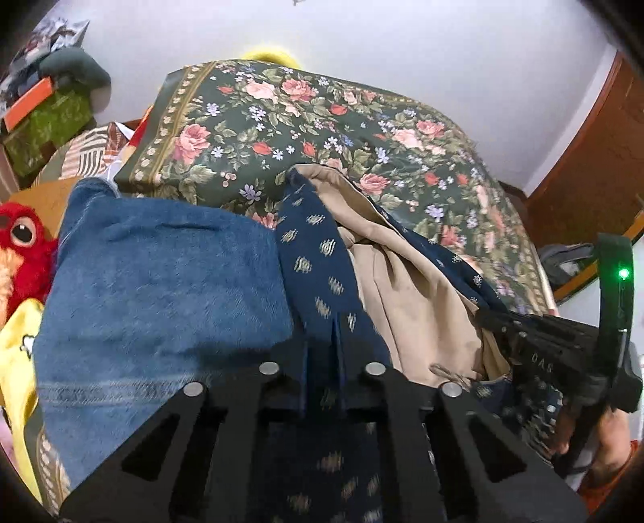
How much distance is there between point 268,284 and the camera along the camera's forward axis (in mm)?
133

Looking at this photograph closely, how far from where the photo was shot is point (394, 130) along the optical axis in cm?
37.7

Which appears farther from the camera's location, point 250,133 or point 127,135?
point 127,135

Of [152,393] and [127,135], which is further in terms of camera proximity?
[127,135]

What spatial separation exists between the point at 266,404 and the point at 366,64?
4.067 feet

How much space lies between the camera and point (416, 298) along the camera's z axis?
17.9 cm

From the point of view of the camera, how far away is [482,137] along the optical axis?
1178mm

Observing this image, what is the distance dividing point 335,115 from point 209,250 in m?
0.32

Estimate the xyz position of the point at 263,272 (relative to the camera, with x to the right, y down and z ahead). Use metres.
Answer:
(-0.034, 0.007, 0.137)

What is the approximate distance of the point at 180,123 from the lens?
0.23m

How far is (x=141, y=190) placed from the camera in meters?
0.22

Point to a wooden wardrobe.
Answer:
[596, 161]

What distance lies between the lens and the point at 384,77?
2.975ft

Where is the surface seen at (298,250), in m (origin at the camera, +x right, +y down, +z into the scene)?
(-0.014, -0.005, 0.144)

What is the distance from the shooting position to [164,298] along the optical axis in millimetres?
118

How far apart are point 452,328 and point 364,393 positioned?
130mm

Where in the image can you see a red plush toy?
(20,237)

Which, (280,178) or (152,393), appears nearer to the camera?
(152,393)

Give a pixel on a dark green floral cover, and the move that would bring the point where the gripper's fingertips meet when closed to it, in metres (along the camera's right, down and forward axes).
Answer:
(322,121), offset (0.001, -0.241, 0.197)

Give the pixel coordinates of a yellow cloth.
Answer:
[20,362]
